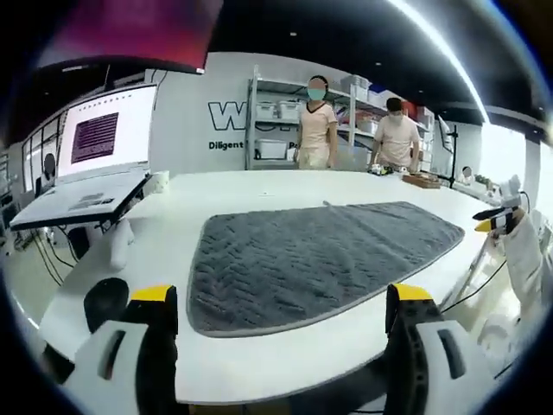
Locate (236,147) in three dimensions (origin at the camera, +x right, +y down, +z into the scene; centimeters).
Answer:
(-67.7, -93.4, 269.3)

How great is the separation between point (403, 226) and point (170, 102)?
3046 millimetres

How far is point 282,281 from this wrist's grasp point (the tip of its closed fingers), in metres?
0.121

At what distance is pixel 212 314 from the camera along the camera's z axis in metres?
0.171

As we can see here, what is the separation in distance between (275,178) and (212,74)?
2474 mm

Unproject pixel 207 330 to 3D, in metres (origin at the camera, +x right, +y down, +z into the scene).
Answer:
(-0.075, 0.129, 0.149)

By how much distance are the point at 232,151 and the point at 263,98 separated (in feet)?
3.227

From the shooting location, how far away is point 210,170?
2.681 metres

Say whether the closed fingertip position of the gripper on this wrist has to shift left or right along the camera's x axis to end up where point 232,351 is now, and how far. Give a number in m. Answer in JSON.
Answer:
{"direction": "left", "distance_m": 0.043}

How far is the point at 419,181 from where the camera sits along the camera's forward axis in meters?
1.096

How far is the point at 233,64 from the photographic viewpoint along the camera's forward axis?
219.0cm

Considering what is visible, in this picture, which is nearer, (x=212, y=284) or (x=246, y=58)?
(x=212, y=284)

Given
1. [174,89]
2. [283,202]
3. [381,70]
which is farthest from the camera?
[381,70]

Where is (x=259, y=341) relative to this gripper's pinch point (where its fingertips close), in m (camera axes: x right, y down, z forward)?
(-0.018, 0.084, 0.023)

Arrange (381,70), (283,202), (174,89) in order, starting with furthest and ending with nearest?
(381,70), (174,89), (283,202)

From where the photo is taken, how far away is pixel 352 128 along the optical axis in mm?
2419

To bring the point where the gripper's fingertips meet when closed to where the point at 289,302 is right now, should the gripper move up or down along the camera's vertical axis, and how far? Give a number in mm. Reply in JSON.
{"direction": "down", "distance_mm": 63}

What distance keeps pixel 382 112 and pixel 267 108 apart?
2.326 m

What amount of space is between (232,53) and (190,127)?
4.694 ft

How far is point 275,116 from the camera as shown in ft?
7.638

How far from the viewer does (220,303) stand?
0.188 m

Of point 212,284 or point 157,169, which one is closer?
point 212,284

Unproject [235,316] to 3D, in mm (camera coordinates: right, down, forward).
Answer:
(-49, 121, 172)

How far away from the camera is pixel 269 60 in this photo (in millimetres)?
2322

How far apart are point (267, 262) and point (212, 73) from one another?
3049 millimetres

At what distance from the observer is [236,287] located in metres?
0.217
